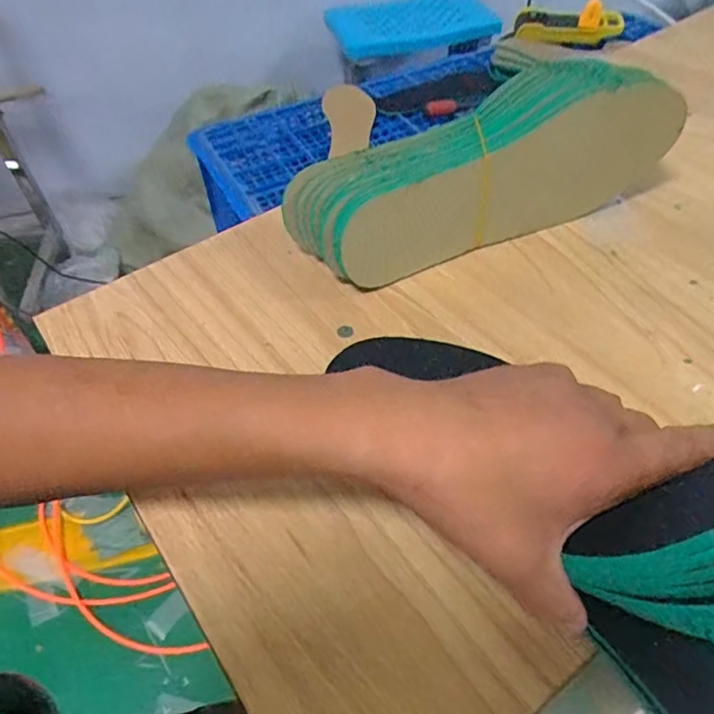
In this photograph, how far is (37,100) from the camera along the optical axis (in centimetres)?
192.0

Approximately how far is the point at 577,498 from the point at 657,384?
0.167 m

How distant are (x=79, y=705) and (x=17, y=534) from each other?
1.356ft

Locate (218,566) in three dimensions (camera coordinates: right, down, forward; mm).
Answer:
(-68, 103, 277)

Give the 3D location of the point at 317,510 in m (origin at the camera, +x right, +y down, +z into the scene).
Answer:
(-0.020, 0.080, 0.291)

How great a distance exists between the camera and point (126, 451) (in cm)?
24.0

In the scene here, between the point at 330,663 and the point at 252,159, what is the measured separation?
954 mm

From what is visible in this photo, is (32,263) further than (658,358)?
Yes

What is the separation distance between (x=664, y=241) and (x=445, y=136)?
7.11 inches

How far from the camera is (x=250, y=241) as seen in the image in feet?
1.458

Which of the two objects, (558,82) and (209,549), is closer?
(209,549)

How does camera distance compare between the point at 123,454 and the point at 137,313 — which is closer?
the point at 123,454

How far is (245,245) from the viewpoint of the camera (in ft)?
1.467

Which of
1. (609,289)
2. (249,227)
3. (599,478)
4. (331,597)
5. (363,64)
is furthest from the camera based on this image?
(363,64)

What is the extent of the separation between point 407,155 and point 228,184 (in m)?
0.777

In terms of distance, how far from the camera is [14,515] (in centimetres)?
121.5

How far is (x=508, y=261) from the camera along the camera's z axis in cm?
40.8

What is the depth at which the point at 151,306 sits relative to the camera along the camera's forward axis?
40.1 cm

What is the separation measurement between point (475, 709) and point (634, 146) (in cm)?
36.9

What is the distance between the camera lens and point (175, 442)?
0.233 meters

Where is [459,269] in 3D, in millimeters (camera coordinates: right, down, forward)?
(73, -62, 403)

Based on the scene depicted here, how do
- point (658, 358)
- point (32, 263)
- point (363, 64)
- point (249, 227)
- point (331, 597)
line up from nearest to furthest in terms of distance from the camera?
point (331, 597) < point (658, 358) < point (249, 227) < point (363, 64) < point (32, 263)

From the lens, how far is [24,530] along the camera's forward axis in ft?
3.944
